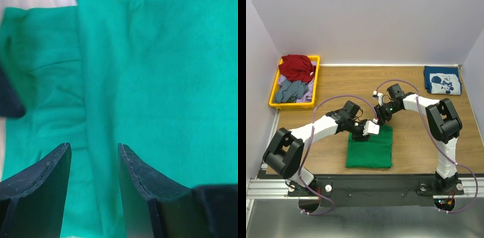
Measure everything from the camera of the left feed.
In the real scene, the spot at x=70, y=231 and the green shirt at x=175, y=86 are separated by seventeen centimetres, point to point.
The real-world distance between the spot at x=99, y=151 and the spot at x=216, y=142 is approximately ten centimetres.
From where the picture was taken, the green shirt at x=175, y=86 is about twenty centimetres away.
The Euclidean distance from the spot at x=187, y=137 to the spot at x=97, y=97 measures nine centimetres.
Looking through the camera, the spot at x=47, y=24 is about twenty-one centimetres away.
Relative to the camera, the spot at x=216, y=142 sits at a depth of twenty centimetres.
